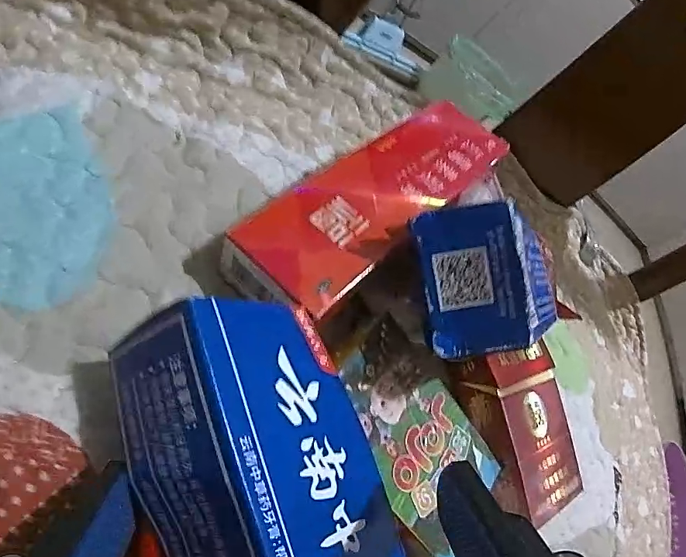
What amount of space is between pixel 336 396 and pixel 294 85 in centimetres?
18.2

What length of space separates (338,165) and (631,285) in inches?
13.83

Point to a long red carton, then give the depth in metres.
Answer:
(356,207), 0.163 metres

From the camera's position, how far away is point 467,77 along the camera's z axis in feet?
3.80

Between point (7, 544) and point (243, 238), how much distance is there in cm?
11.3

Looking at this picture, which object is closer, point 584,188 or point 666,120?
point 666,120

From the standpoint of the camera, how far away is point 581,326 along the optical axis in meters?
0.33

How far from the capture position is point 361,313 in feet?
0.55

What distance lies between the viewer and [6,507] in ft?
0.29

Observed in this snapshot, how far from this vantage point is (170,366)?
0.10m

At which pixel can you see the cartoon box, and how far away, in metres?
[411, 431], 0.160 metres

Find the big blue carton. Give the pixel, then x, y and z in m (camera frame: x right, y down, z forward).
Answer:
(252, 462), at (-0.018, 0.037, 0.090)

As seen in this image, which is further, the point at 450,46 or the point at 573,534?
the point at 450,46

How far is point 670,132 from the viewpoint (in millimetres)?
267

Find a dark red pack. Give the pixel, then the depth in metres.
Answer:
(535,439), 0.194 metres

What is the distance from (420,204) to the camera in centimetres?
17.2

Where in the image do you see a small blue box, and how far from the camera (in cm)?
[480, 276], 14.1 cm

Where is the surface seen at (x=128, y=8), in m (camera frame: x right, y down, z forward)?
(-0.097, -0.134, 0.186)

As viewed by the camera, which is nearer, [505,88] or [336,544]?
[336,544]

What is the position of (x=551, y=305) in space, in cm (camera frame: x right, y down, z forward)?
(9.6, 1.0, 20.5)

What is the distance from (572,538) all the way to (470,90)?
3.827ft

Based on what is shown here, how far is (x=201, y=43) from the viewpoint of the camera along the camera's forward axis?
21.3cm
